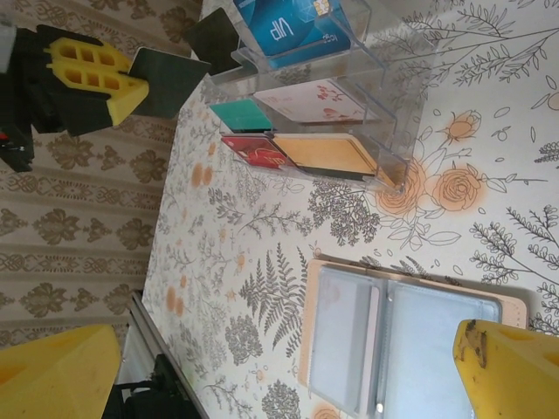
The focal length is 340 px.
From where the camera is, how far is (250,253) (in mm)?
378

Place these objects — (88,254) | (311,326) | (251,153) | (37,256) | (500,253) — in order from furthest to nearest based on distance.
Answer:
(88,254) > (37,256) > (251,153) > (311,326) > (500,253)

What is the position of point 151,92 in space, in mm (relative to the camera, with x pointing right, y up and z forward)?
(-104, 92, 270)

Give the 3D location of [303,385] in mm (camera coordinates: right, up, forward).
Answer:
(17, -143, 275)

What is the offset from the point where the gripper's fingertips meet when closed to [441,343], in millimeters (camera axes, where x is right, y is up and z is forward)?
(89, -40, 97)

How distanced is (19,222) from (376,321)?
62.5 cm

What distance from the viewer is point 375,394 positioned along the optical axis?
0.22 m

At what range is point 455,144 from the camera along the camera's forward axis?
21.0cm

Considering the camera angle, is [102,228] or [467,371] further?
[102,228]

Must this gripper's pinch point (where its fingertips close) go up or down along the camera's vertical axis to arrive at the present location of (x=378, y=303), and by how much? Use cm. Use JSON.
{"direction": "down", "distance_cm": 2.7}

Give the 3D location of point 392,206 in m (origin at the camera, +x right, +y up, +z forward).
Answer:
(0.078, 0.002, 0.240)

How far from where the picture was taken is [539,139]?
17.5 centimetres

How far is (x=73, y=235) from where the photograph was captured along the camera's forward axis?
0.63 m

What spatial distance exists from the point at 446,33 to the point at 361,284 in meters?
0.18

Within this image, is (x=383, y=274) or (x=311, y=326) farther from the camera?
(x=311, y=326)

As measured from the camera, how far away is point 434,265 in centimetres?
21.0

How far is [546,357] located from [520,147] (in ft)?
0.49

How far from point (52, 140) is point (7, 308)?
0.31 meters

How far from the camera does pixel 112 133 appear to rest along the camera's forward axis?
24.98 inches

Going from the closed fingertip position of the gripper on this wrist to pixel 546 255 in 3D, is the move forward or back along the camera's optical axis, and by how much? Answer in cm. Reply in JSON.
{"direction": "forward", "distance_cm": 7.3}

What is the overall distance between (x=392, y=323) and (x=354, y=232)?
0.245 feet

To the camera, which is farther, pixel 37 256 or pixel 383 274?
pixel 37 256

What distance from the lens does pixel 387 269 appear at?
23.7 centimetres

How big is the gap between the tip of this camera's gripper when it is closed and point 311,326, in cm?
19.8

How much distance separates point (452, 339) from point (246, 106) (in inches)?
8.96

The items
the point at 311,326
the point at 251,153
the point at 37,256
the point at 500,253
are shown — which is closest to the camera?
the point at 500,253

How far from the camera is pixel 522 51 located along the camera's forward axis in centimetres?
18.6
